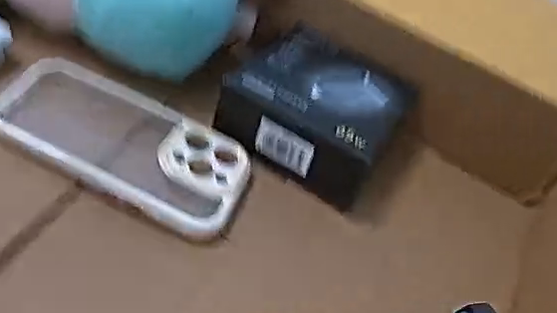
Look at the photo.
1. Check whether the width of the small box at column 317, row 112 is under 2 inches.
no
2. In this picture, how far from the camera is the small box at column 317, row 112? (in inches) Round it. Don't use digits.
fourteen inches
